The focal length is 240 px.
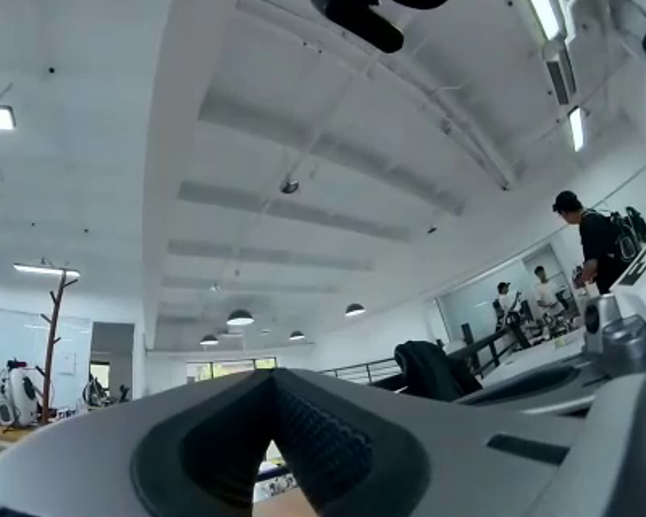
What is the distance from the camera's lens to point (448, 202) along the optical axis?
466.9cm

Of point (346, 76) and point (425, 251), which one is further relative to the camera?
point (425, 251)

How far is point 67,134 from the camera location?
1.505 metres

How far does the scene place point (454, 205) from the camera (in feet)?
15.885

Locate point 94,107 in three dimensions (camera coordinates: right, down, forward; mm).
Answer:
(-2110, -1491, 1453)

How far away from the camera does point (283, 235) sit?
431.7cm

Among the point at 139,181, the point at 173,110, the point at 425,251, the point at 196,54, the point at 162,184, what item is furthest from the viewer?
the point at 425,251

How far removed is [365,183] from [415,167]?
801mm

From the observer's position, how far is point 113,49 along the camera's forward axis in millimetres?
1137

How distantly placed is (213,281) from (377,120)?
4281mm

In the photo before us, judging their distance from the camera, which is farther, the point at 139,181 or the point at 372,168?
the point at 372,168

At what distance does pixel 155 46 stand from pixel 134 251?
3.555 meters

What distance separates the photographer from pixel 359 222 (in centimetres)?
462.3

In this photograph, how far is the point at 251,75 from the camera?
182.4cm

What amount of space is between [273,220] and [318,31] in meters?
2.739

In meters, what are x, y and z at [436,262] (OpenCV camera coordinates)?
(2.647, 0.098, 5.620)

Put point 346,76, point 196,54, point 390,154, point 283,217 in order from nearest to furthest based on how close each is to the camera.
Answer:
point 196,54 → point 346,76 → point 390,154 → point 283,217

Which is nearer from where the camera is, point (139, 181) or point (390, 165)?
point (139, 181)

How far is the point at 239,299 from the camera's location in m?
5.828

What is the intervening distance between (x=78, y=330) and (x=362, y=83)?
5722mm

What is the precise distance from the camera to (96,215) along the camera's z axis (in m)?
2.613

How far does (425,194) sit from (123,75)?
14.755 feet

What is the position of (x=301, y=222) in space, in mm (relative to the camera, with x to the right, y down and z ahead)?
(-359, -619, 4104)
